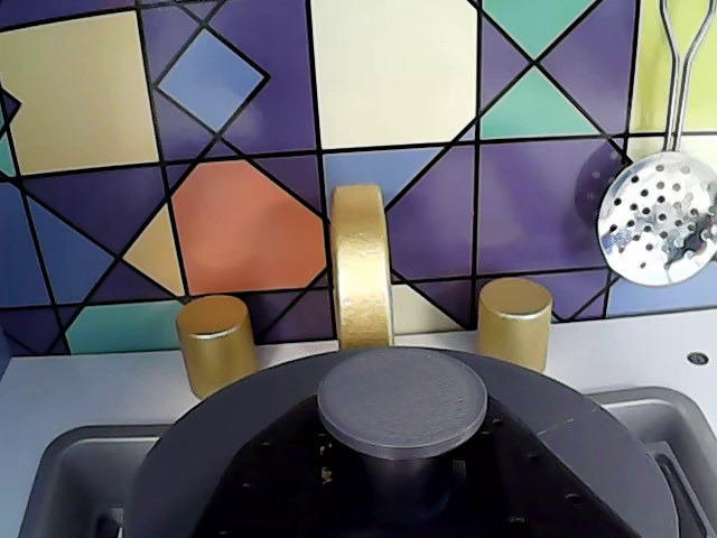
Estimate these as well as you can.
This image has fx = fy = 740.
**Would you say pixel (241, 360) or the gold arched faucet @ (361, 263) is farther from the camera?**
pixel (241, 360)

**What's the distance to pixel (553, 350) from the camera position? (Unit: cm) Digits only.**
30.9

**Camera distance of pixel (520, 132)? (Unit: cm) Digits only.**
28.4

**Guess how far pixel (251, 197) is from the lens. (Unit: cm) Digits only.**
29.5

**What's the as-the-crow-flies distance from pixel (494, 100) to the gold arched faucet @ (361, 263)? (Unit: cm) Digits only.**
10.0

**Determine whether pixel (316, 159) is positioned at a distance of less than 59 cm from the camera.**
Yes.

